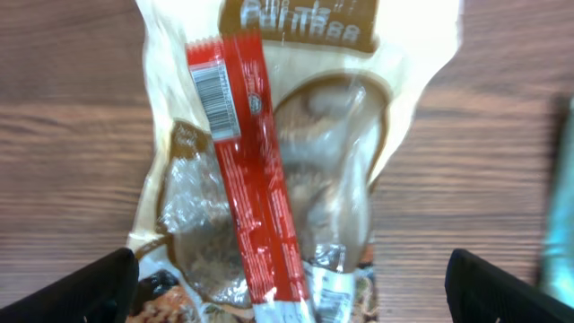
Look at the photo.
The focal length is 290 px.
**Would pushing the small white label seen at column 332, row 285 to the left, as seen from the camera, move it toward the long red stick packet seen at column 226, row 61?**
yes

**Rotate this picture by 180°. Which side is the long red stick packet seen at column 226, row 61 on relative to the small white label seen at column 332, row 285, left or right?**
right

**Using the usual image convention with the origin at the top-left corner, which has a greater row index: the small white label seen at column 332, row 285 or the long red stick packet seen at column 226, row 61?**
the small white label

